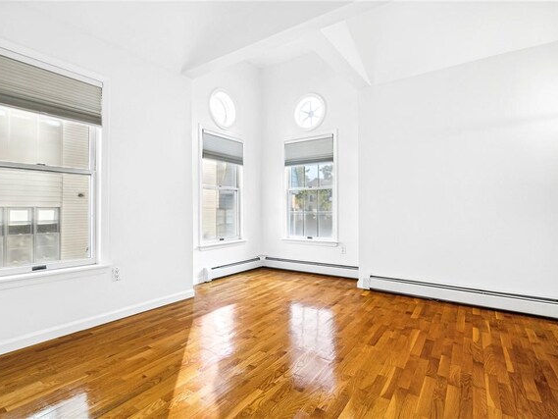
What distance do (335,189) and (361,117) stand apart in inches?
48.3

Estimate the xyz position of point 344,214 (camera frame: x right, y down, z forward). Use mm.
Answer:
(1078, 80, 5118)

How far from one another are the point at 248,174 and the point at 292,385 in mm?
4139

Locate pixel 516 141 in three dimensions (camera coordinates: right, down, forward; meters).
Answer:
(2.65, -0.76, 3.53)

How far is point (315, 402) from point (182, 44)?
3.61m

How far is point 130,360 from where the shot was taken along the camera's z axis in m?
2.25

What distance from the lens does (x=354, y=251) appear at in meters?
5.03

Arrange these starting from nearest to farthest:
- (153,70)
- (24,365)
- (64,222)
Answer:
(24,365) → (64,222) → (153,70)

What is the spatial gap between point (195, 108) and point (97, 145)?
75.3 inches

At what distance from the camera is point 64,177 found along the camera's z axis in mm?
2806

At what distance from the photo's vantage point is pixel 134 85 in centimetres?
326

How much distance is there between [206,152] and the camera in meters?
4.80

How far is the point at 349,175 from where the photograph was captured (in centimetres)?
506

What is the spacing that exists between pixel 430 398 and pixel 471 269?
241 centimetres

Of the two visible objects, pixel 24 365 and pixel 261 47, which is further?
pixel 261 47

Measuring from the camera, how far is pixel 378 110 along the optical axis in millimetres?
4394

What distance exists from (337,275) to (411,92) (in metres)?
2.92

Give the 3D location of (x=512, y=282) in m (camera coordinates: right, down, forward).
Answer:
(2.61, 0.81, 3.54)

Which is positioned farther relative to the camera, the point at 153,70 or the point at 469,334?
the point at 153,70

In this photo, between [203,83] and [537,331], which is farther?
[203,83]

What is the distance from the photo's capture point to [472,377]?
2092 millimetres

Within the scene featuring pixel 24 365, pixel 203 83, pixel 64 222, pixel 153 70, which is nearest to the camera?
pixel 24 365

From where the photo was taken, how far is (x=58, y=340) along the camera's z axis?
2550 millimetres
